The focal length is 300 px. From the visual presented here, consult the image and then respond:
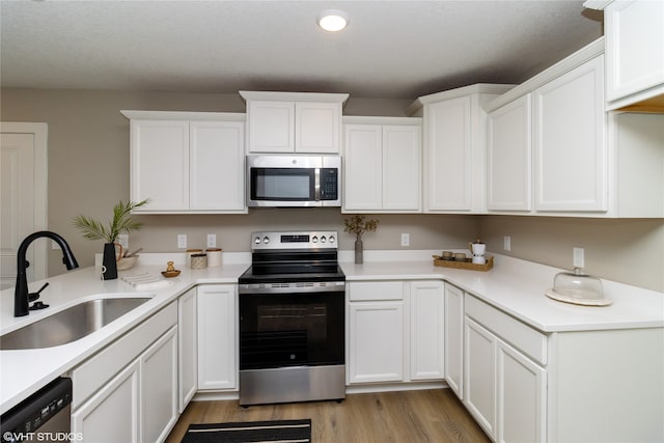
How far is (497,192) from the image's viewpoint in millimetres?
2137

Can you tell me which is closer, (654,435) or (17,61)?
(654,435)

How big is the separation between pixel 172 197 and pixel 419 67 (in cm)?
216

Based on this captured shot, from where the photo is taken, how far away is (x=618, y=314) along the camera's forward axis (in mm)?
1353

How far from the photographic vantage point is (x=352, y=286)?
223 cm

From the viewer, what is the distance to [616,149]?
4.39 feet

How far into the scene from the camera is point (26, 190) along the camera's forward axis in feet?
8.48

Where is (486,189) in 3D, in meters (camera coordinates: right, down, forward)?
(1.16, -0.24, 2.26)

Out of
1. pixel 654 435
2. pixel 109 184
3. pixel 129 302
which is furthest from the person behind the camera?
pixel 109 184

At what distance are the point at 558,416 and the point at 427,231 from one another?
178cm

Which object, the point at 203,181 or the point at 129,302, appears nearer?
the point at 129,302

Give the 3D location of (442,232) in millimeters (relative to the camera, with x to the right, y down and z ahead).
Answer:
(1073, 111, 2902)

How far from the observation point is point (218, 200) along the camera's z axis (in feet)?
7.97

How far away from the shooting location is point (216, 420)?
200 centimetres

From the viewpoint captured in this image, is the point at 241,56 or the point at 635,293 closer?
the point at 635,293

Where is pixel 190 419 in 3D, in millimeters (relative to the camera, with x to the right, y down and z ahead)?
(-952, 1332, 2010)

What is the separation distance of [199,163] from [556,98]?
7.93 feet

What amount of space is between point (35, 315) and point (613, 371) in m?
2.56

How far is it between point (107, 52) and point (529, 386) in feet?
10.3

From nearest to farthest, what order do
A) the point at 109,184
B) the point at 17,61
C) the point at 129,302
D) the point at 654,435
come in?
the point at 654,435 → the point at 129,302 → the point at 17,61 → the point at 109,184

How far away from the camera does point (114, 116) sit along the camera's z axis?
2.65 m

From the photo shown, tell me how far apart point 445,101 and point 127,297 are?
2614 millimetres

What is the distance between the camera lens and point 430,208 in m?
2.49
